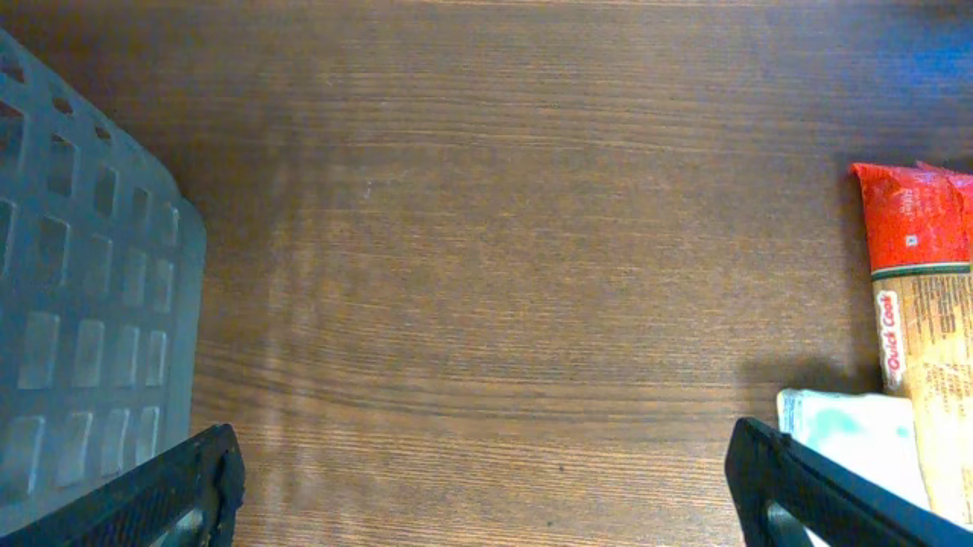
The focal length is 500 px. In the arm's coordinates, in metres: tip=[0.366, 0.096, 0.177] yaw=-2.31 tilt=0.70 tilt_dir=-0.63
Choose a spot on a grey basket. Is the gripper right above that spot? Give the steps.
Grey basket: pixel (102, 233)
Where the gripper would land: (517, 414)
Offset right in the picture ≈ -0.179 m
Offset up in the picture ≈ 0.078 m
Picture right, in the arm's axes = (cos(yaw), sin(yaw)) = (cos(-2.31), sin(-2.31)) = (-0.674, -0.739)
Picture up, in the arm's axes = (-sin(yaw), cos(yaw)) = (0.739, -0.674)
Move = offset right × picture right + offset up × picture up = -0.179 × (-0.674, -0.739) + 0.078 × (0.739, -0.674) = (0.178, 0.080) m
New position = tip + move = (0.366, 0.096) + (0.178, 0.080) = (0.544, 0.176) m
Length of the move = √(0.178² + 0.080²) = 0.195 m
Lined up (within 0.02 m)? 0.195 ≥ 0.02, so no
